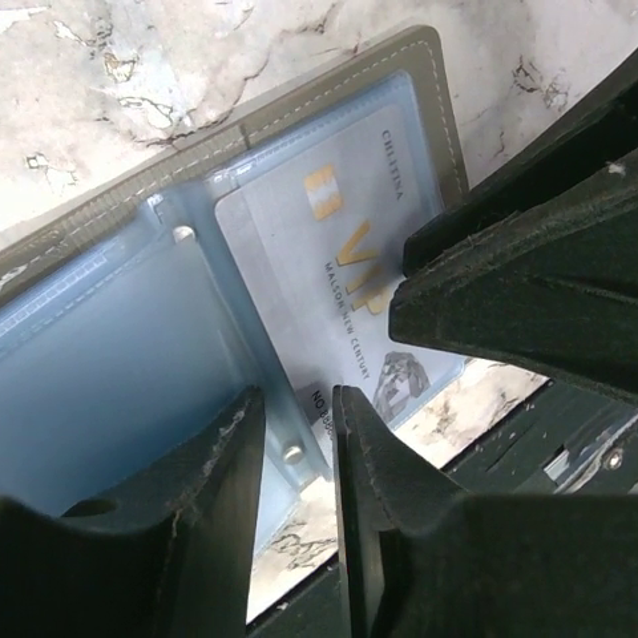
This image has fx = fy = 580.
left/right shift for the pale VIP credit card @ (317, 222): 0.2 in to the right
the pale VIP credit card @ (317, 222) distance along gripper axis: 1.0 in
